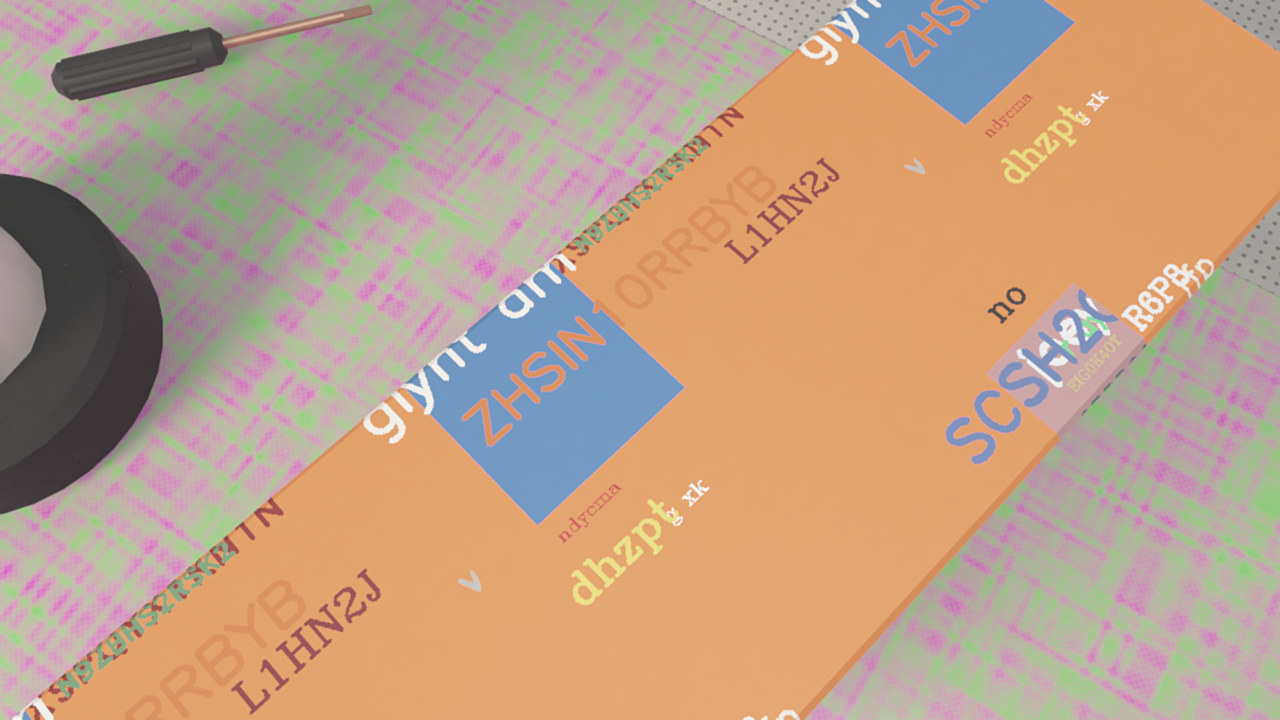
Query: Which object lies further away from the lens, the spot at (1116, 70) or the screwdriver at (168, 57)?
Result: the screwdriver at (168, 57)
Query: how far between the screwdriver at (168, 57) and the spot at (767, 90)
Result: 314 millimeters
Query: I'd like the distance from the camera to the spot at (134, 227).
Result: 374 millimeters
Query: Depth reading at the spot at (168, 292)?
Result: 364 millimeters
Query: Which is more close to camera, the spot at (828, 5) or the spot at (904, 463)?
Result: the spot at (904, 463)
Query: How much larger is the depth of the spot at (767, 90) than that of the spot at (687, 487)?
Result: 20 millimeters
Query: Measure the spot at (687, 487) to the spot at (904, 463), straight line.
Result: 25 millimeters
